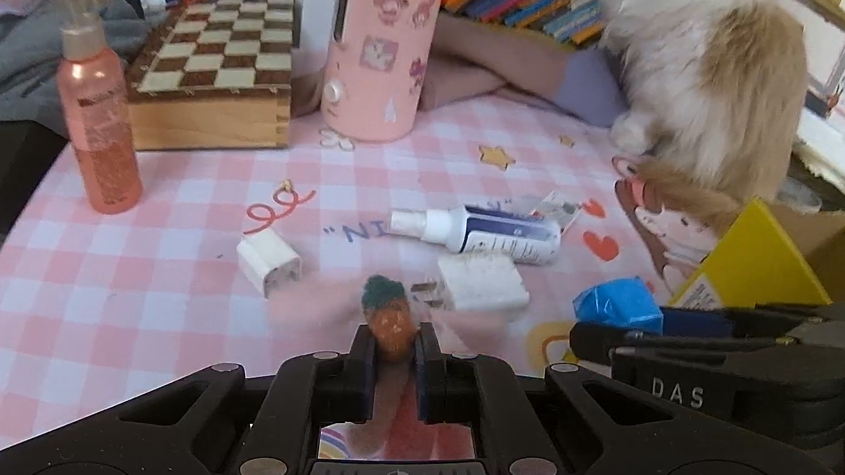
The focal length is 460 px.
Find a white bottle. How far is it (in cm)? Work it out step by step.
Location: (527, 239)
Edges: (391, 217), (559, 244)
Size in pixels = sqrt((559 - 391)**2 + (244 - 217)**2) = 170 px
Real size ~ 11.7 cm
Depth = focal length * real size / size in pixels = 460 * 11.7 / 170 = 31.7 cm
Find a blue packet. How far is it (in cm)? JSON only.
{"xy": [620, 303], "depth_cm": 20.3}
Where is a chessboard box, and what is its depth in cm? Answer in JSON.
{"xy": [232, 99], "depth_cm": 32.3}
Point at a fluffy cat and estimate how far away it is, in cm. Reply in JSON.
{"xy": [712, 52], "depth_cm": 35.8}
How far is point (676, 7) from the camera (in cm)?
35.2
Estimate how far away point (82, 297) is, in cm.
23.0
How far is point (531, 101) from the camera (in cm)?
51.1
